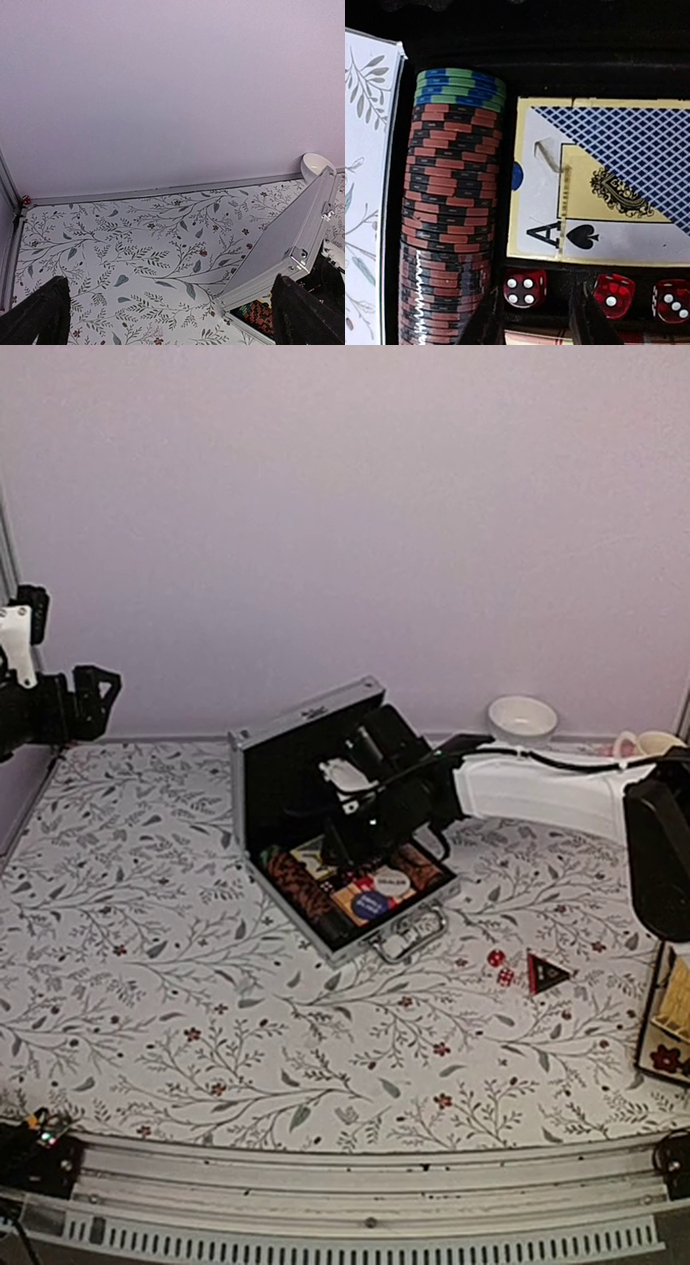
Quick one: lateral offset from the jaws to the card deck at column 627, row 177?
3.4 centimeters right
Looking at this photo, what's the depth of the card deck at column 627, row 177?
12.5 centimeters
